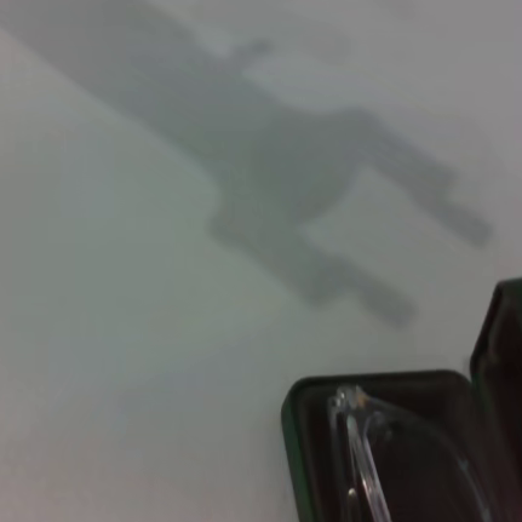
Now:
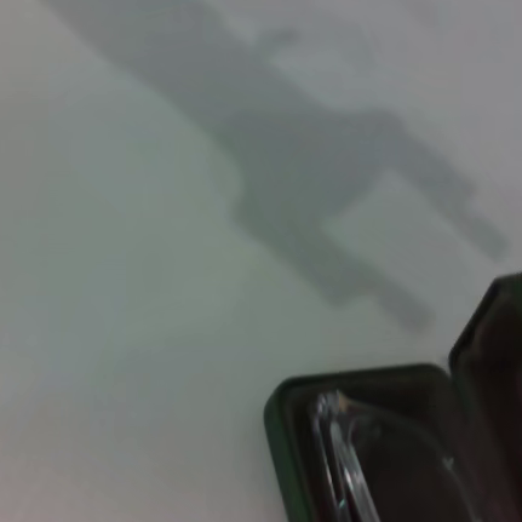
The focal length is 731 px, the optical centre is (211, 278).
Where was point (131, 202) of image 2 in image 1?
[144, 231]
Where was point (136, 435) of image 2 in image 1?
[162, 461]
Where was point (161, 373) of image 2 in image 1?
[183, 398]
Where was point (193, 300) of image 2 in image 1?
[210, 323]
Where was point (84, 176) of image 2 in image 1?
[97, 209]
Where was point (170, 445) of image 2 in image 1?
[195, 468]
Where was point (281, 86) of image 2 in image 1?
[287, 100]
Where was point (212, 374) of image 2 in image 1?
[233, 395]
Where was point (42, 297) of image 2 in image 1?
[64, 332]
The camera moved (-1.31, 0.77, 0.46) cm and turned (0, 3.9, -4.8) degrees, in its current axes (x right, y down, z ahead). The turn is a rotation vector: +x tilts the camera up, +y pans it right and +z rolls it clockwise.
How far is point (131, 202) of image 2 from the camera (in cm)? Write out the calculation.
Match in image 1: (144, 231)
Lens distortion: small
Corrected for the turn = (144, 231) rotated by (0, -3.9, 4.8) degrees = (98, 223)
Shift in x = 98 - 131 = -33 px
Pixels from centre = 98 - 211 = -113 px
Depth = (focal length * move right - pixels from centre * move ahead) / shift = (731 * (-1.31) - (-113) * 0.46) / (-33) = (-957.61 - (-51.98)) / (-33) = -905.63 / (-33) = 27.4 cm
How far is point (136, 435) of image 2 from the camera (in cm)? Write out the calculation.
Match in image 1: (162, 461)
Lens distortion: small
Corrected for the turn = (162, 461) rotated by (0, -3.9, 4.8) degrees = (96, 456)
Shift in x = 96 - 136 = -40 px
Pixels from centre = 96 - 211 = -115 px
Depth = (focal length * move right - pixels from centre * move ahead) / shift = (731 * (-1.31) - (-115) * 0.46) / (-40) = (-957.61 - (-52.9)) / (-40) = -904.71 / (-40) = 22.6 cm
